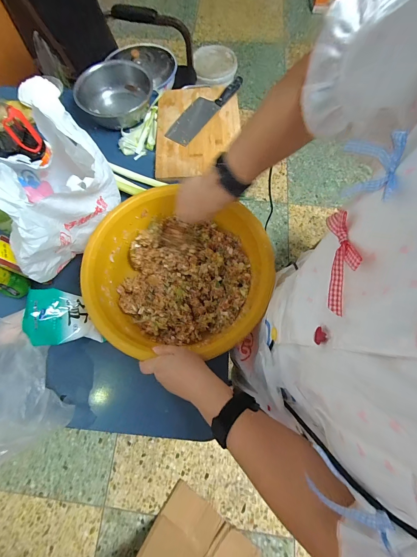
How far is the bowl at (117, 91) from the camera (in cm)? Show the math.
Endpoints: (73, 93), (152, 93)
Physical size ≈ 23.5 cm
Size in pixels = 152 − 73 = 79 px
Focal length ≈ 270 px
Depth = focal length × physical size / size in pixels = 270 × 23.5 / 79 = 80.3 cm
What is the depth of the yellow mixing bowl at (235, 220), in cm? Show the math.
Endpoints: (80, 272), (275, 272)
Physical size ≈ 39.1 cm
Size in pixels = 275 − 80 = 195 px
Depth = focal length × physical size / size in pixels = 270 × 39.1 / 195 = 54.1 cm
